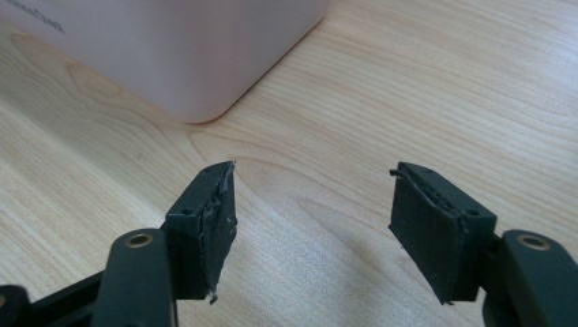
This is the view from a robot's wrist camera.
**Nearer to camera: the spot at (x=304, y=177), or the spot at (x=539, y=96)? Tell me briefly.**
The spot at (x=304, y=177) is closer.

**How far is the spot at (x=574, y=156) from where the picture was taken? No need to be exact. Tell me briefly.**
About 15 cm.

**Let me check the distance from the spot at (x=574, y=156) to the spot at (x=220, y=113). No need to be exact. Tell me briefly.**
I get 19 cm.

